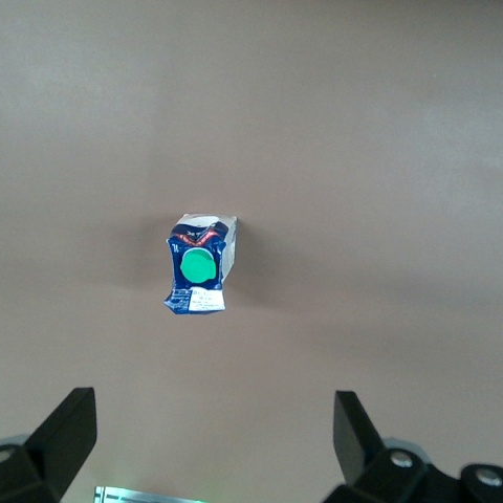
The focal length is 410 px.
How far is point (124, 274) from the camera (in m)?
0.594
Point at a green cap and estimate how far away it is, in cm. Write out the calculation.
Position in the image: (197, 266)
Opposite edges: (198, 247), (198, 283)
Size in pixels = 283 - 247 = 36 px
Physical size ≈ 3.5 cm
Distance = focal length · physical size / size in pixels = 410 · 3.5 / 36 = 39.9 cm
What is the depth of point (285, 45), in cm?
52.2
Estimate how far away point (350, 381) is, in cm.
63.2
